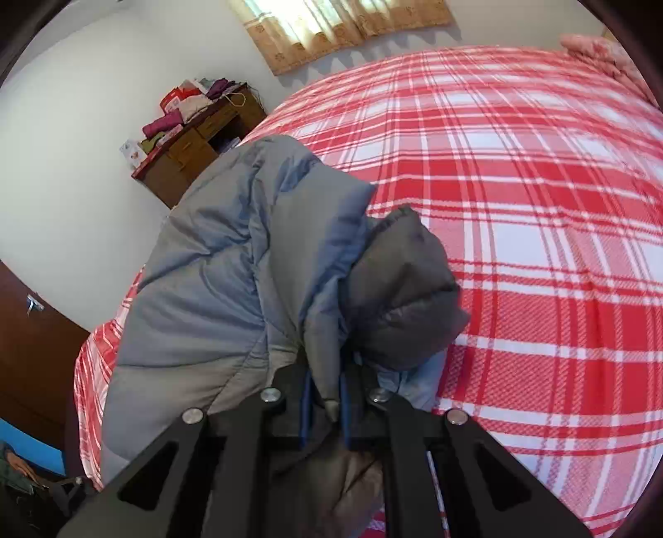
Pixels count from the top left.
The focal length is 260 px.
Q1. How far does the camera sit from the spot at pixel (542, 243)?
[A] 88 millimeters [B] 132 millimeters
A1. B

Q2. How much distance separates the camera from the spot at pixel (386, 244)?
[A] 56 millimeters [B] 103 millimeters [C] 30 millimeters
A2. B

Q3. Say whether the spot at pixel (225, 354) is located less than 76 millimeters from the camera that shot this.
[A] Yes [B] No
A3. B

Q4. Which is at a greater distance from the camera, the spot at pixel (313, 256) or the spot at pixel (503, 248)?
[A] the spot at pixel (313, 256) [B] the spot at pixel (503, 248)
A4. B

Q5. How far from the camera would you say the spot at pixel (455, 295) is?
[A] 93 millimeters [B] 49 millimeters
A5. A

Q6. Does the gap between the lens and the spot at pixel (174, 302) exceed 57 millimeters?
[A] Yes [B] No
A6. A

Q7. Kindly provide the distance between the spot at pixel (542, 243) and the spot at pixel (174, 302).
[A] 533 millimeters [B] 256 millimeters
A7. B

